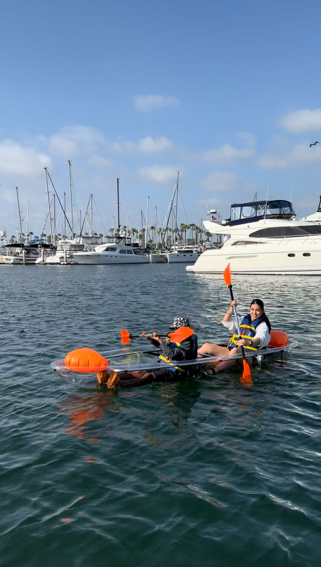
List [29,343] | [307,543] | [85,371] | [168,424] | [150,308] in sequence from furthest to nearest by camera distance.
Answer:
[150,308] → [29,343] → [85,371] → [168,424] → [307,543]

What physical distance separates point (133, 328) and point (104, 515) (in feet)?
35.5

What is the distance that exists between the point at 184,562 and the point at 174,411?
11.6ft

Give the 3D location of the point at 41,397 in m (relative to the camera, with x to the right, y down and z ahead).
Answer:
(-2.37, 2.28, 8.20)

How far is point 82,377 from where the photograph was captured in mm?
8344

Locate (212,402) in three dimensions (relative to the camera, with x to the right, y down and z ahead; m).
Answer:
(1.00, 2.26, 7.84)

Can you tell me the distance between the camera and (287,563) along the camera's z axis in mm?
3887

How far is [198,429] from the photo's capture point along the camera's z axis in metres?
6.67

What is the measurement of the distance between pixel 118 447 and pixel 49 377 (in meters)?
3.90

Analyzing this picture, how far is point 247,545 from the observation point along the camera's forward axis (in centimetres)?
411

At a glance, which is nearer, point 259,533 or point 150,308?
point 259,533

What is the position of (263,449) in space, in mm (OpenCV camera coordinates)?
(1494, 2418, 6000)

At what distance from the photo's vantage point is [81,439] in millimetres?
6398

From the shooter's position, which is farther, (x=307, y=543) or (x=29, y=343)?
(x=29, y=343)

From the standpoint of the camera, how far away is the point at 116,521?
4.49 metres

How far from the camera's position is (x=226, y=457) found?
228 inches

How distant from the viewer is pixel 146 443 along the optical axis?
622 centimetres

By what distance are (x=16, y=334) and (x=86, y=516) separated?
10.8m

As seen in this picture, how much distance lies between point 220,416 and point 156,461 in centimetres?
183

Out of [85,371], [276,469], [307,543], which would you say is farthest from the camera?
[85,371]

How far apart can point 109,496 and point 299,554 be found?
7.15 feet

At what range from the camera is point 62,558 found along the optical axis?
13.1ft

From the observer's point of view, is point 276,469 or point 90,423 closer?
point 276,469
